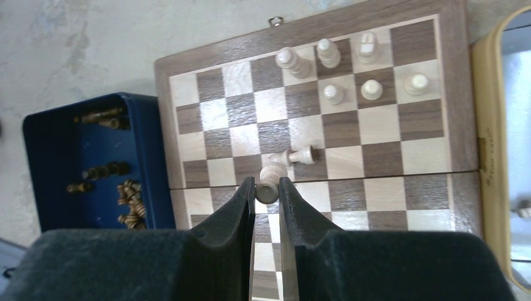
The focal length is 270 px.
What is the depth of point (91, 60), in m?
0.361
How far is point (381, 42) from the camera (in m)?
0.216
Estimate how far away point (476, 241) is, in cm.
3.4
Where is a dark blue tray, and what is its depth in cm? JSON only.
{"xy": [71, 147], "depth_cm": 38.0}
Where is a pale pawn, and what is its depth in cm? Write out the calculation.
Pixel: (329, 54)
Endpoints: (318, 58), (337, 49)
Apparent size = √((337 - 318)² + (58 - 49)²) = 21 px
Physical size ≈ 1.5 cm
Distance from the camera = focal length · physical size / apparent size = 270 · 1.5 / 21 = 19.3 cm
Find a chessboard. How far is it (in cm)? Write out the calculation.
Pixel: (244, 112)
Endpoints: (163, 132), (473, 115)
Apparent size = √((473 - 163)² + (132 - 115)²) = 310 px
Physical size ≈ 28.6 cm
Distance from the camera = focal length · physical size / apparent size = 270 · 28.6 / 310 = 24.9 cm
